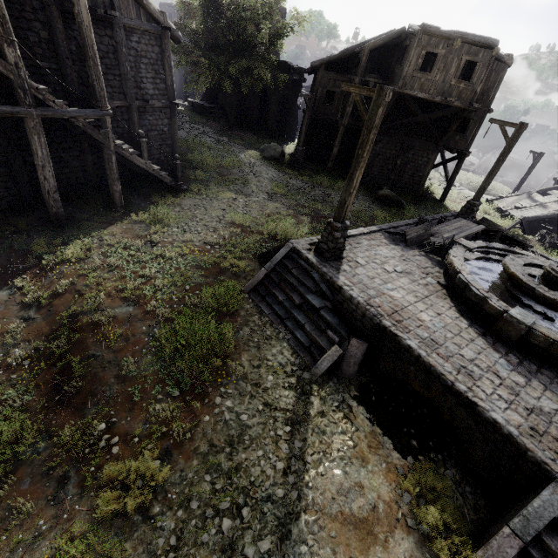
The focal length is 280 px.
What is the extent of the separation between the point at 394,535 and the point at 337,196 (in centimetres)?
1772

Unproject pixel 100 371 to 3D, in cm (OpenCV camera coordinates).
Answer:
(-416, 217, 651)

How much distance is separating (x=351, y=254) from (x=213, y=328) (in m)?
5.50

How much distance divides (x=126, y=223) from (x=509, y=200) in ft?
96.1

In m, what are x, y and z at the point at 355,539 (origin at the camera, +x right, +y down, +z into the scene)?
(1.33, 4.53, 4.86)

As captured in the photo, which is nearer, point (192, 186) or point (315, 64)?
point (192, 186)

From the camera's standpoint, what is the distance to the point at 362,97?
7.29 metres

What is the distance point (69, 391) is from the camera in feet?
21.1

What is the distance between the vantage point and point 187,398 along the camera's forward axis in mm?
6172

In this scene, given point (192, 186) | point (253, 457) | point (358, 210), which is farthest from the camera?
point (358, 210)

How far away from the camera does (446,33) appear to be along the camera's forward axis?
50.8 feet

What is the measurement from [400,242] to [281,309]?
6.07 metres

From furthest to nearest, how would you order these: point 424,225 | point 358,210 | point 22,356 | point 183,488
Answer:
point 358,210, point 424,225, point 22,356, point 183,488

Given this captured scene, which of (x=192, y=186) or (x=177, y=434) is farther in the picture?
(x=192, y=186)

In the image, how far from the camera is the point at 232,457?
5504 millimetres

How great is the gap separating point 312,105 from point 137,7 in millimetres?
13602

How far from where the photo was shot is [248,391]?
668 centimetres

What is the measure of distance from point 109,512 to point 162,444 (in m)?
1.21

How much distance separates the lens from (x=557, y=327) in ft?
25.1

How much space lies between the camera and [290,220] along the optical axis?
14.6 m

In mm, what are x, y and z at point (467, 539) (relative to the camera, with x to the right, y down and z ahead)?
(3362, 4635, 4969)

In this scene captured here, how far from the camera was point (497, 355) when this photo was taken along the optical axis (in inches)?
278

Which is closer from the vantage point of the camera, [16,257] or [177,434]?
[177,434]
